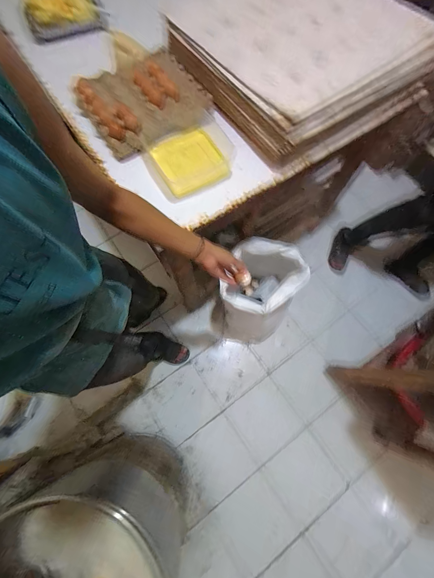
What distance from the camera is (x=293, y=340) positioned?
1345 mm

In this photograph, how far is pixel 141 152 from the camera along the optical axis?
642mm

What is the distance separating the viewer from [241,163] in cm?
66.8

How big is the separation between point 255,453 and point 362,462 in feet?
1.566

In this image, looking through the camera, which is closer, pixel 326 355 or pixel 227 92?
pixel 227 92

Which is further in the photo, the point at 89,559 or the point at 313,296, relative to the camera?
the point at 313,296

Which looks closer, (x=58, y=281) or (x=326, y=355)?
(x=58, y=281)

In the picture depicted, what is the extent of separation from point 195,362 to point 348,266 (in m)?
1.028

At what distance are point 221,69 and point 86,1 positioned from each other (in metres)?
0.593

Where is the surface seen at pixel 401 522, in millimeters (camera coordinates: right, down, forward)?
(855, 1079, 1092)

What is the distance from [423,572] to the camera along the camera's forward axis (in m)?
1.060

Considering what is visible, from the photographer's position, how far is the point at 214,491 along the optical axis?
1062 mm

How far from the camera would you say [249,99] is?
60.6 cm

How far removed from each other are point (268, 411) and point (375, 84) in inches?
51.00

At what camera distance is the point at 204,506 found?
1.063 metres

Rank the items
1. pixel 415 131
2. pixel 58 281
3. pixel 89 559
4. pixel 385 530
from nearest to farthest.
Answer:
1. pixel 58 281
2. pixel 89 559
3. pixel 385 530
4. pixel 415 131

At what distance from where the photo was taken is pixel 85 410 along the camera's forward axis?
117.2cm

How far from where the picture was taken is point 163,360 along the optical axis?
1255mm

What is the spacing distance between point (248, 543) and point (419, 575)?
2.587 feet

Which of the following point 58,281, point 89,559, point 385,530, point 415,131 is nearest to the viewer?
point 58,281

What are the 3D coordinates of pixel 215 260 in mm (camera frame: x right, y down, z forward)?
(-3, -66, 539)

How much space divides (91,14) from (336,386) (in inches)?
70.22

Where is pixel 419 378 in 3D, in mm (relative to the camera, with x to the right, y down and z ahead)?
(603, 267, 703)
